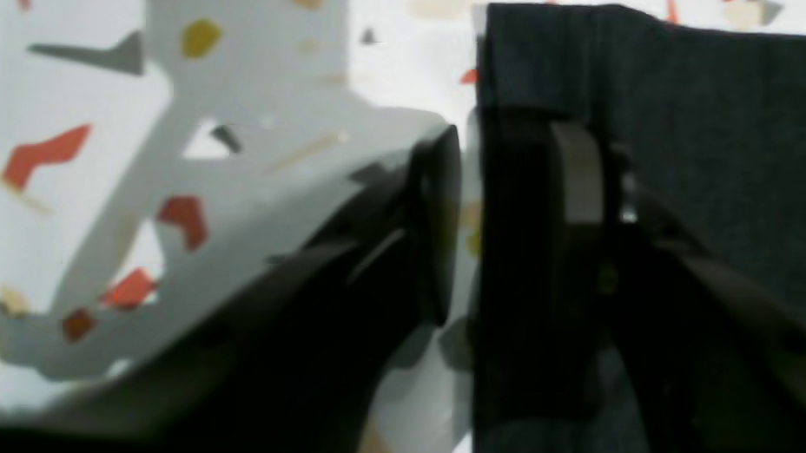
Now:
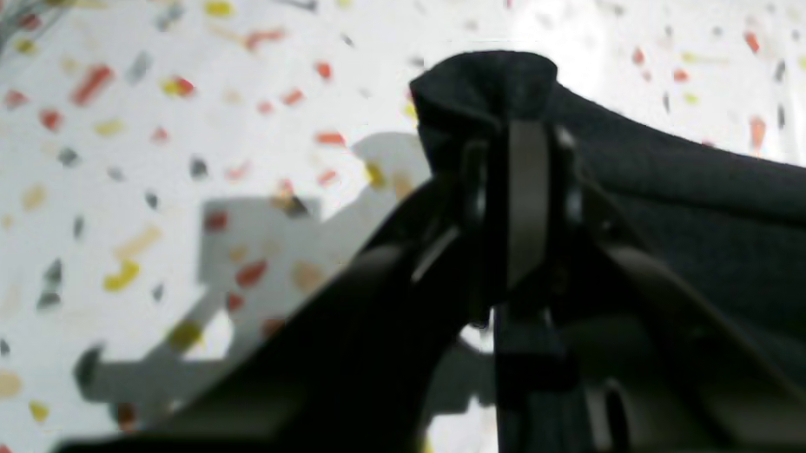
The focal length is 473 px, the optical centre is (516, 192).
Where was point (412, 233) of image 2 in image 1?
on the gripper
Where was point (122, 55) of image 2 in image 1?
out of view
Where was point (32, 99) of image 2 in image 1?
out of view
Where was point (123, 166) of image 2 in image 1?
out of view
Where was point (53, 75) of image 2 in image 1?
out of view
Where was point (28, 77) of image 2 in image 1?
out of view
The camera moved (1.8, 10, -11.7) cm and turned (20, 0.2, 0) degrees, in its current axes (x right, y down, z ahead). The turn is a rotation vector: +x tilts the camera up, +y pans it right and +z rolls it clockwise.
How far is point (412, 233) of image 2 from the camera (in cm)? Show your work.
Same point in image 1: it moves with the camera, so can't triangulate
Depth by eye: about 8.7 cm
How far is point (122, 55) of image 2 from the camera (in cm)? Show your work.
Same point in image 1: out of view, so can't triangulate
Depth by eye: about 20.2 cm
